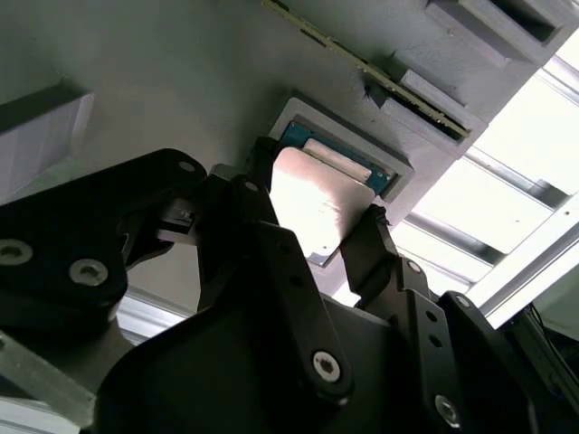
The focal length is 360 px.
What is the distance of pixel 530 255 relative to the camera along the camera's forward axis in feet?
0.60

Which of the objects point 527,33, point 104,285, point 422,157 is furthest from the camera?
point 422,157

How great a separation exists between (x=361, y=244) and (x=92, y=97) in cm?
12.2

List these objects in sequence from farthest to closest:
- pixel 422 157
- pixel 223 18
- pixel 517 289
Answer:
pixel 517 289 > pixel 422 157 > pixel 223 18

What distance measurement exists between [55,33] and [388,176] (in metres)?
0.14

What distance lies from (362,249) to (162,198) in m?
0.08

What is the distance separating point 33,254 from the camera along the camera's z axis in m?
0.06

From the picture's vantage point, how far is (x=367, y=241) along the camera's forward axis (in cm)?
14.0

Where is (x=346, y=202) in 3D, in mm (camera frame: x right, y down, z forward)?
(24, -5, 144)

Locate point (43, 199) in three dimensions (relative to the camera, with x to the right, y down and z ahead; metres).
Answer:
(-0.050, -0.003, 0.073)

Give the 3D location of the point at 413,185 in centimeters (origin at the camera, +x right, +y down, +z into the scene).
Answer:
(5.5, -1.3, 15.7)

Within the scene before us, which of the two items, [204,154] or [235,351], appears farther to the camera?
[204,154]

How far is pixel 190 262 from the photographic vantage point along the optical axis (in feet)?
0.61

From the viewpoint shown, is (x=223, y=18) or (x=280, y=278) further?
(x=223, y=18)

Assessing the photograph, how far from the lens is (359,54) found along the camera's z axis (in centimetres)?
13.1

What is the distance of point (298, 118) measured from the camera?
0.13 m

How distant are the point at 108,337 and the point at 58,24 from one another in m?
0.12

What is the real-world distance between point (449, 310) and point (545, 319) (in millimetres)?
1376

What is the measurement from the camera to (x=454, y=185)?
0.539 feet

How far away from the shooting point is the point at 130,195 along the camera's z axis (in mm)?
86

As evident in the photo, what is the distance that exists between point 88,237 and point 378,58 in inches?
4.45

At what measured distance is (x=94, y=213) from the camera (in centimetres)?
7.6
